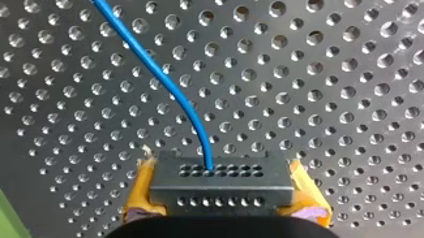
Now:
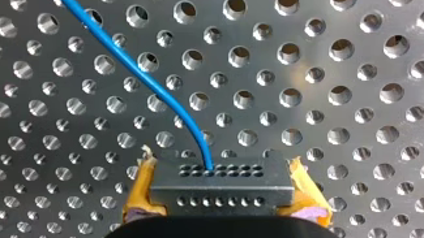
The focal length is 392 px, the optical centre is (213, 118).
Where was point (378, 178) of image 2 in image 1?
[347, 41]
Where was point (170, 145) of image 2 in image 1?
[176, 27]
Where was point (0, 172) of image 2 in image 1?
[31, 67]
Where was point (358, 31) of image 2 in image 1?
out of view
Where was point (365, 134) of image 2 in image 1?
[335, 1]
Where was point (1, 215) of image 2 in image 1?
[34, 109]
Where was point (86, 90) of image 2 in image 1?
out of view
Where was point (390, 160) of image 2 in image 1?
[356, 23]
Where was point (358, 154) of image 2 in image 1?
[330, 20]
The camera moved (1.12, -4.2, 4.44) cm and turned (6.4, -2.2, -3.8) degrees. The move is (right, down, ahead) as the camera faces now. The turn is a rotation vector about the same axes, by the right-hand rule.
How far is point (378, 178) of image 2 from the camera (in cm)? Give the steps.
Match in image 1: (347, 41)
Lens distortion: small
Corrected for the turn = (347, 41) rotated by (-6.4, 2.2, 3.8) degrees = (365, 94)
Parallax in y = 94 − 178 = -84 px
Pixels from centre = 94 − 118 = -24 px
Depth = (focal length × move down − pixels from centre × move ahead) ÷ parallax = (392 × (-4.2) − (-24) × 4.44) ÷ (-84) = (-1646.4 − (-106.56)) ÷ (-84) = -1539.84 ÷ (-84) = 18.3 cm
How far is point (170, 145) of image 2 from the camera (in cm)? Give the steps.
Match in image 1: (176, 27)
Lens distortion: small
Corrected for the turn = (176, 27) rotated by (-6.4, 2.2, 3.8) degrees = (196, 71)
Parallax in y = 71 − 145 = -74 px
Pixels from centre = 71 − 118 = -47 px
Depth = (focal length × move down − pixels from centre × move ahead) ÷ parallax = (392 × (-4.2) − (-47) × 4.44) ÷ (-74) = (-1646.4 − (-208.68)) ÷ (-74) = -1437.72 ÷ (-74) = 19.4 cm
